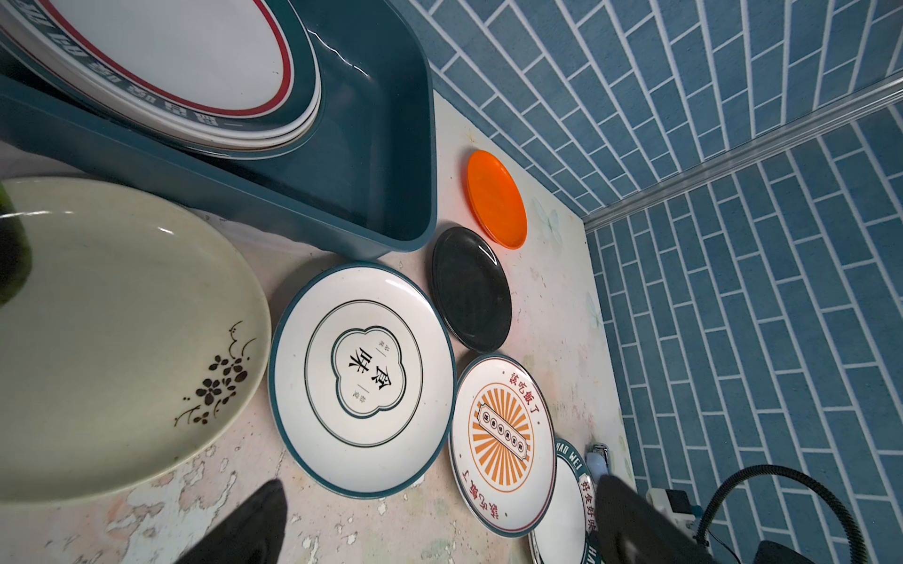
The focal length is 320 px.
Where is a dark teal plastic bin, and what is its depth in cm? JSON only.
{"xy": [346, 194], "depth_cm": 30.5}
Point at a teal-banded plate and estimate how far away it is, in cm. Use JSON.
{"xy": [559, 545], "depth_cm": 43.4}
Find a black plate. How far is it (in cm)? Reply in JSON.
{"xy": [468, 285], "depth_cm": 40.6}
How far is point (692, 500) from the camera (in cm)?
65.3
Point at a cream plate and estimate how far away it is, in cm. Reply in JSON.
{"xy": [136, 316], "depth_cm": 18.1}
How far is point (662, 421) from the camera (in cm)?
71.2
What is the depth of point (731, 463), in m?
0.619
